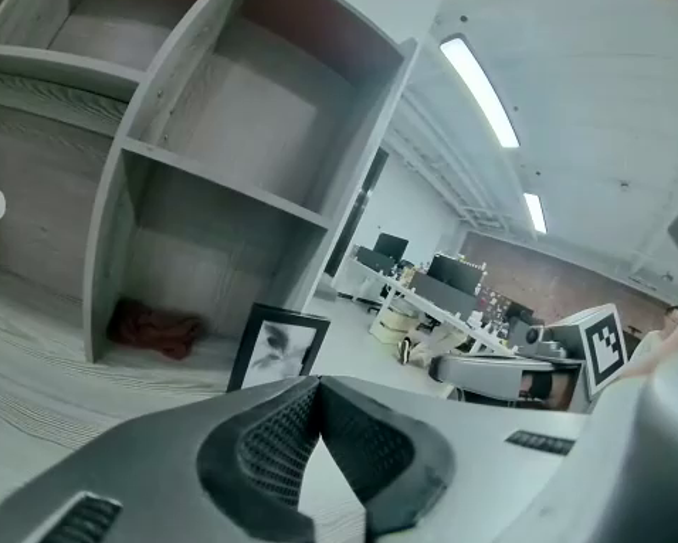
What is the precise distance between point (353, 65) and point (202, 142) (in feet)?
0.906

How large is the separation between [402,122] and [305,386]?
3.543m

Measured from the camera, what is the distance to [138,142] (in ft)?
0.434

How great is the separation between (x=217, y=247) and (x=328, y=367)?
1.654 meters

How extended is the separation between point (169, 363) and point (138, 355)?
49 mm

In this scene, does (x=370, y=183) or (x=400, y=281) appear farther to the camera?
(x=370, y=183)

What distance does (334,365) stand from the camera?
5.937 feet

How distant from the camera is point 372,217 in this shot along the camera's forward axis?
3.658 meters

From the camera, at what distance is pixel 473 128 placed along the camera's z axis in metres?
2.097

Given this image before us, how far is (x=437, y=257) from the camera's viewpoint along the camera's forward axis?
2391mm

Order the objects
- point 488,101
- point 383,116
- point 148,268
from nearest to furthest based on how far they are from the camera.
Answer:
1. point 383,116
2. point 148,268
3. point 488,101

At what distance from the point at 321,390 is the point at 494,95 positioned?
2103mm

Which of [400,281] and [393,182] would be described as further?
[393,182]

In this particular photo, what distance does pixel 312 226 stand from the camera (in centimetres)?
30.5

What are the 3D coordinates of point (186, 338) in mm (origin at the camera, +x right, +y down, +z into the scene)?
(-243, 110, 288)

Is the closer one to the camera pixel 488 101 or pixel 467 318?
pixel 488 101

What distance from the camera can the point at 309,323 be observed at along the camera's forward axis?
28.8 cm

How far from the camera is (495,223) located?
3.968 m

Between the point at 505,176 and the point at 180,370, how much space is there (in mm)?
3914

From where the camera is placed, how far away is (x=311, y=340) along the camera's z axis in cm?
29.7

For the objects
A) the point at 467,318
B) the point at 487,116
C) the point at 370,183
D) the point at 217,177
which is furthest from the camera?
the point at 370,183

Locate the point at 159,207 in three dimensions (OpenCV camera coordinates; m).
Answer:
(-0.273, -0.097, 0.256)

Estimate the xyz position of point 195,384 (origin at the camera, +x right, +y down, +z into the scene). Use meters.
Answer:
(-0.200, 0.164, 0.245)
